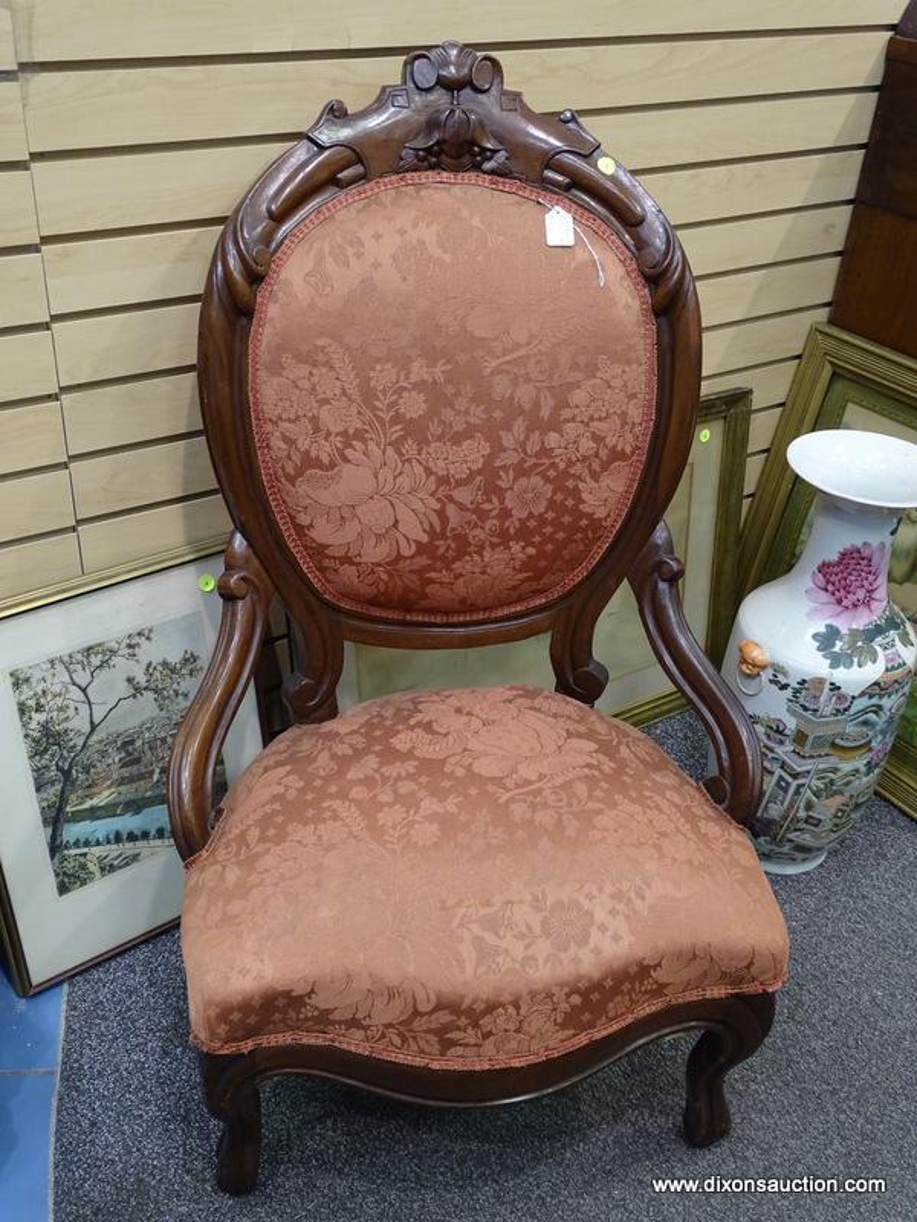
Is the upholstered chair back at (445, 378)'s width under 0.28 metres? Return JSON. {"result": false}
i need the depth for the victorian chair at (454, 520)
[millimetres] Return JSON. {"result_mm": 1767}
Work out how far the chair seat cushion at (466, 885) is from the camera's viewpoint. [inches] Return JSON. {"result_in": 63.4}
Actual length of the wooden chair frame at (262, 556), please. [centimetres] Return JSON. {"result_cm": 100.9}
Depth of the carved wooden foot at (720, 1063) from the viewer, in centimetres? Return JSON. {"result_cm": 178.6}
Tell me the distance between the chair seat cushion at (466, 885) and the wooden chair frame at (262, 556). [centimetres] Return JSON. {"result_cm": 39.8}
